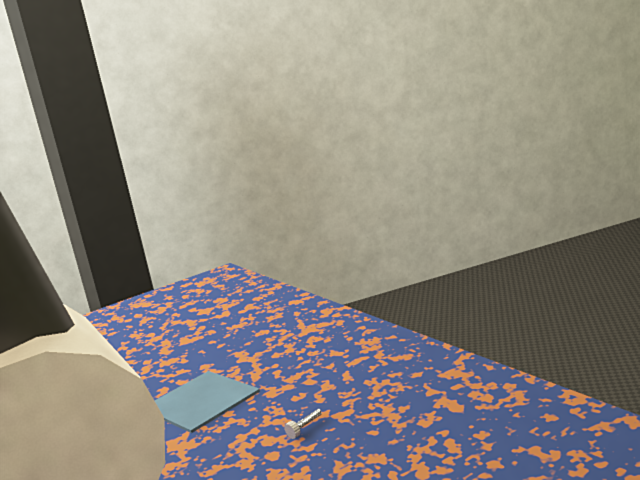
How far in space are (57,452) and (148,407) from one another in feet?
0.128

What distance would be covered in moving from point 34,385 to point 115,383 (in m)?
0.032

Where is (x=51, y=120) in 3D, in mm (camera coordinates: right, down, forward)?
(-671, -299, 1817)

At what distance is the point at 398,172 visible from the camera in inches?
124.69

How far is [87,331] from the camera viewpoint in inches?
13.33

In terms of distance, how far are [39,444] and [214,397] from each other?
319mm

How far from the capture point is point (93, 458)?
299 millimetres

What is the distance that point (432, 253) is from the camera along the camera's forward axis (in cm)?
331.0

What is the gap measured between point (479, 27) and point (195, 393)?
285.2 cm

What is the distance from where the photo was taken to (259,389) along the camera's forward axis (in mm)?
603

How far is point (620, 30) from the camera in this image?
3381mm

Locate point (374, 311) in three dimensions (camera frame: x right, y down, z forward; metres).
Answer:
(0.231, 0.303, 3.083)

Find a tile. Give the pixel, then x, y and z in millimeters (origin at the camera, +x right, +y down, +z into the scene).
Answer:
(203, 400), at (-96, 132, 599)

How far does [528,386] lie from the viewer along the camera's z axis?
53.9 centimetres

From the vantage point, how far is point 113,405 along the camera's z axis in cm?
30.0

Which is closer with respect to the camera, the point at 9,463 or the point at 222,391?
the point at 9,463

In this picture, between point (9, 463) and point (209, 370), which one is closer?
point (9, 463)

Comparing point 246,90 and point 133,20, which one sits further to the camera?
point 246,90
